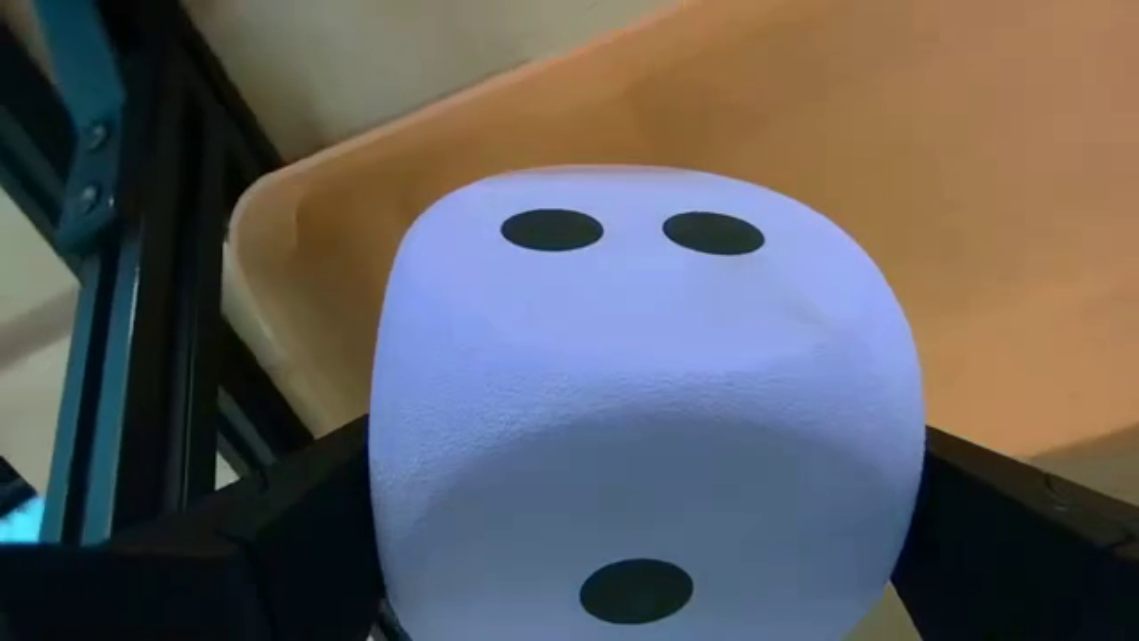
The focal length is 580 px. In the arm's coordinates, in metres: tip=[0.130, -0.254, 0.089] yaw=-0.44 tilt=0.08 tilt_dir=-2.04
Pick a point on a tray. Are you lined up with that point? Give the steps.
Tray: pixel (997, 212)
Going straight down, the gripper lands at: (627, 425)
Offset right in the image ≈ 0.116 m
Offset up in the image ≈ 0.023 m
Image right, in the arm's axes = (cos(yaw), sin(yaw)) = (cos(-0.44), sin(-0.44)) = (0.905, -0.426)
Image up, in the arm's axes = (-sin(yaw), cos(yaw)) = (0.426, 0.905)
Move = offset right × image right + offset up × image up = 0.116 × (0.905, -0.426) + 0.023 × (0.426, 0.905) = (0.115, -0.029) m
New position = tip + move = (0.130, -0.254) + (0.115, -0.029) = (0.245, -0.283) m
Length of the move = √(0.115² + (-0.029)²) = 0.119 m
Lined up (within 0.02 m)? 0.119 ≥ 0.02, so no
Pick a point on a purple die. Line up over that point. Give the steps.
Purple die: pixel (650, 410)
Going straight down, the gripper lands at: (627, 425)
Offset right in the image ≈ -0.001 m
Offset up in the image ≈ 0.025 m
Image right, in the arm's axes = (cos(yaw), sin(yaw)) = (cos(-0.44), sin(-0.44)) = (0.905, -0.426)
Image up, in the arm's axes = (-sin(yaw), cos(yaw)) = (0.426, 0.905)
Move = offset right × image right + offset up × image up = -0.001 × (0.905, -0.426) + 0.025 × (0.426, 0.905) = (0.010, 0.023) m
New position = tip + move = (0.130, -0.254) + (0.010, 0.023) = (0.140, -0.231) m
Length of the move = √(0.010² + 0.023²) = 0.025 m
Lined up to begin with (within 0.02 m)? 0.025 ≥ 0.02, so no
